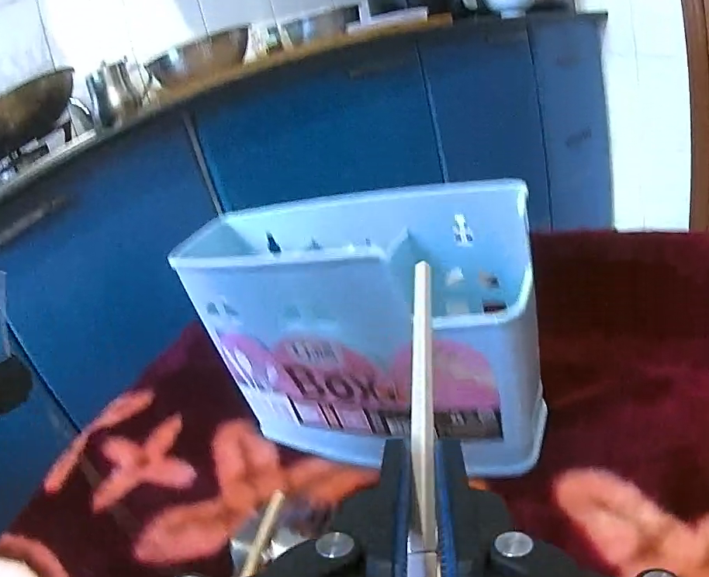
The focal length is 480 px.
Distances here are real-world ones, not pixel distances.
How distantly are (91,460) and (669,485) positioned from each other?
1.320ft

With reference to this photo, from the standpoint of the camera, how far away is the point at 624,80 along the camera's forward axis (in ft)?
4.014

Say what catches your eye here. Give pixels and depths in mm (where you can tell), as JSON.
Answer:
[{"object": "dark red floral tablecloth", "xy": [689, 384], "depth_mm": 240}, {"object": "pale blue utensil caddy", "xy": [371, 328], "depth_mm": 210}, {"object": "white chopstick", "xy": [421, 352]}]

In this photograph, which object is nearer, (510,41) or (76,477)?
(76,477)

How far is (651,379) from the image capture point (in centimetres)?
25.6

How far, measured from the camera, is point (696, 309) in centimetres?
29.6

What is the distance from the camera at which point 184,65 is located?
76.7cm

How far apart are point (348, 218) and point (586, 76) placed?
1306mm

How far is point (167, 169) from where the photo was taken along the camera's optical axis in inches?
26.13

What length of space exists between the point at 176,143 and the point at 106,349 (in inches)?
12.92

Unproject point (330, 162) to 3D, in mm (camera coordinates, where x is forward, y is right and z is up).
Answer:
(824, -46, 222)

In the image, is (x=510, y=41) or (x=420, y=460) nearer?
(x=420, y=460)

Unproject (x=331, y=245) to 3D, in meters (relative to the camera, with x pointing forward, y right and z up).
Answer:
(0.278, -0.014, 0.025)

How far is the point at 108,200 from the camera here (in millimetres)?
622

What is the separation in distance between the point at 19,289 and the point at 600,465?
2.364 feet

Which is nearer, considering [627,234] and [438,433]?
[438,433]

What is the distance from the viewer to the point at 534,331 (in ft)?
0.726

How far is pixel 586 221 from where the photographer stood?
4.573ft
